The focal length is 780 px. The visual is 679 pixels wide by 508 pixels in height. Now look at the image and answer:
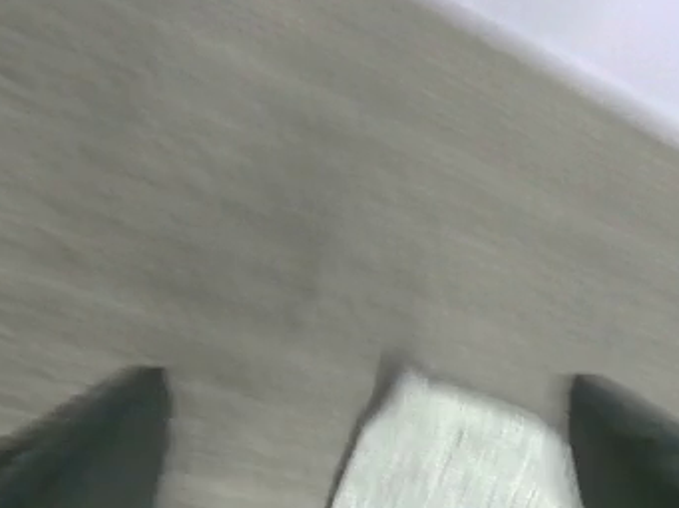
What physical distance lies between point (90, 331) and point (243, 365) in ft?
0.129

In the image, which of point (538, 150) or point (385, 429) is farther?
point (538, 150)

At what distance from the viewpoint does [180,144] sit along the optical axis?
0.686 feet

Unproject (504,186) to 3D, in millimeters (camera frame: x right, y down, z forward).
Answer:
(51, -21, 240)

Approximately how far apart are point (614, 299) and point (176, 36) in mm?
155

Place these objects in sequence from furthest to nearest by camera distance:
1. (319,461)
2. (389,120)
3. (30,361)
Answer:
(389,120), (319,461), (30,361)

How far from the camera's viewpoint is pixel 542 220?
0.243 metres

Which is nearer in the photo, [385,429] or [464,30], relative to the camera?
[385,429]

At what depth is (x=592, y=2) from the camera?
225mm

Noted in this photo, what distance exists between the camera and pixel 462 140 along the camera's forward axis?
237 mm

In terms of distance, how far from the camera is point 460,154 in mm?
237

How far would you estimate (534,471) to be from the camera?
232mm

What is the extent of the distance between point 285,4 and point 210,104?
3.7cm

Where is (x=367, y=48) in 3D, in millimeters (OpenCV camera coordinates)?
(8, -59, 230)

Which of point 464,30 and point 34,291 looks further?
point 464,30

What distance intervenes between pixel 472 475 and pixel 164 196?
0.117 meters

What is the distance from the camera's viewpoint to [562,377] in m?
0.239

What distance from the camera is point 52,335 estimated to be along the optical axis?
19.2 centimetres

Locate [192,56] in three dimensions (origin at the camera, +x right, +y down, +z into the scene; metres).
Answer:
(-0.039, -0.052, 0.213)

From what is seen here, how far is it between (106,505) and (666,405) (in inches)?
7.82

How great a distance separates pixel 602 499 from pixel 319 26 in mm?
155

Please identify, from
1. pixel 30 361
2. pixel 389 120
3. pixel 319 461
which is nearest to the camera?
pixel 30 361

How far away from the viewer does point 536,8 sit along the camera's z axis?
234 mm
